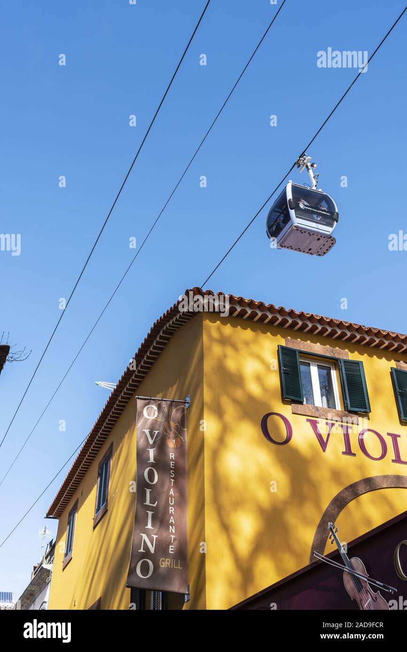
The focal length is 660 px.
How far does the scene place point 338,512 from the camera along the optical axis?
407 inches

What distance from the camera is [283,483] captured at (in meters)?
10.1

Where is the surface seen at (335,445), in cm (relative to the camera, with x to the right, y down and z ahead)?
(216, 196, 1088)

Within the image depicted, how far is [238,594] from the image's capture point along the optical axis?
896cm

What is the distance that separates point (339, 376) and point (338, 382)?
0.37 feet

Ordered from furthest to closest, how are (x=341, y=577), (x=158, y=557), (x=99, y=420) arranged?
(x=99, y=420), (x=158, y=557), (x=341, y=577)

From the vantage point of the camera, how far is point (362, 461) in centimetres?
1098

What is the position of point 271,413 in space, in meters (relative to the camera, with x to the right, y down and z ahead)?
(1.09, 1.41, 10.66)

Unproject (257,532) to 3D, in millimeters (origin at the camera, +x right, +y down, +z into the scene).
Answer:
(779, 2977, 9570)

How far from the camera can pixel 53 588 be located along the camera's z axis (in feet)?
59.3

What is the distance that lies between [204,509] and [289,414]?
2.35 metres

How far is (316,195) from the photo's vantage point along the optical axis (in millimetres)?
12516

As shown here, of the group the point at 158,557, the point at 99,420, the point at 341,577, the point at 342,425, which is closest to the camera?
the point at 341,577

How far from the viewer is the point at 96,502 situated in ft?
48.2

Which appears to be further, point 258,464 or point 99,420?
point 99,420

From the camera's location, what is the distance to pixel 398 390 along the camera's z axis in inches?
472

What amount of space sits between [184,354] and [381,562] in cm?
586

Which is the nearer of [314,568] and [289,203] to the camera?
[314,568]

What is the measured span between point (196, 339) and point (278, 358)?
4.76ft

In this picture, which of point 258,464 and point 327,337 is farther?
point 327,337

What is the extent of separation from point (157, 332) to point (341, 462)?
3.94 metres

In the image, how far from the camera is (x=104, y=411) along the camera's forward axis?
14.3m

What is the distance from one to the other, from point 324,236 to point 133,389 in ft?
16.2
